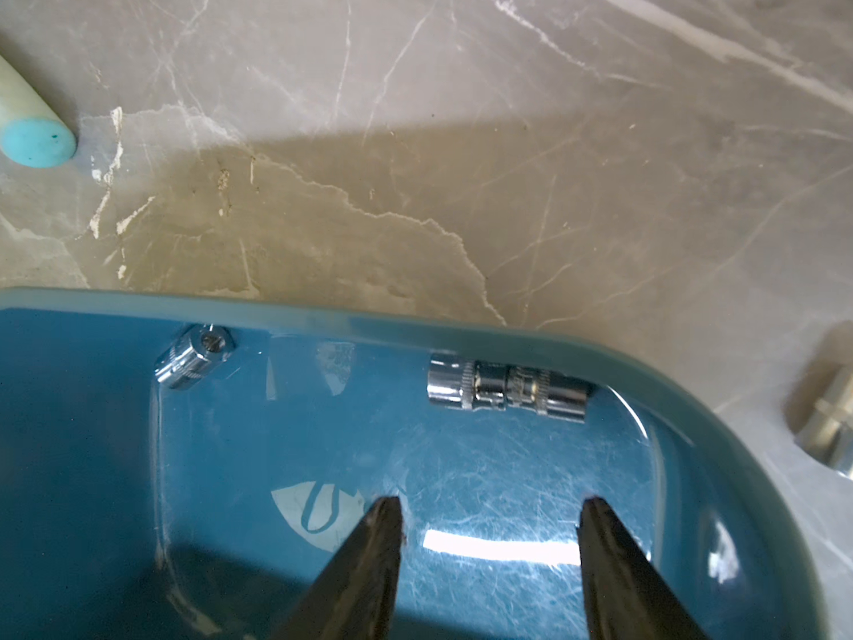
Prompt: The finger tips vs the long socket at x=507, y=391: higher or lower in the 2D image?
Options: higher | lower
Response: lower

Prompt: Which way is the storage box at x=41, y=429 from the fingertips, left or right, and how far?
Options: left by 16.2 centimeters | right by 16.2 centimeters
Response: left by 16.2 centimeters

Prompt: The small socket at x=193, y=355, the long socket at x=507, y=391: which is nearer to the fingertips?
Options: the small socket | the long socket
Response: the long socket

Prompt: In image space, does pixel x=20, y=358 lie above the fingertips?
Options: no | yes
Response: yes

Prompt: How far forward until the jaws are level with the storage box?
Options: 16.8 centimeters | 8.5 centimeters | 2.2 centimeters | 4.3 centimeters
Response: 4.3 centimeters

